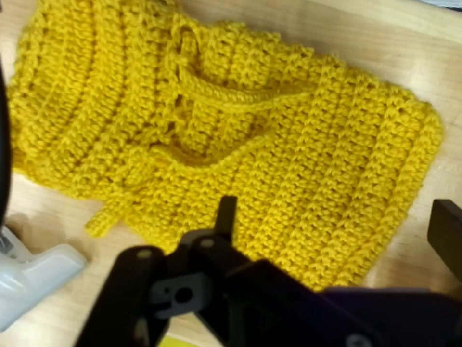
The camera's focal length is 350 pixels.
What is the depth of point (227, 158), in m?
0.230
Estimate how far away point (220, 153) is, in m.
0.236
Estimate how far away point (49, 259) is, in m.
0.257
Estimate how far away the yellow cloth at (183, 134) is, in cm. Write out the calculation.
Physical size ~ 27.9 cm
Opposite edges: (11, 79), (409, 206)
Apparent size = sqrt((409 - 11)**2 + (206 - 79)**2) = 418 px
Depth = focal length * physical size / apparent size = 350 * 27.9 / 418 = 23.4 cm
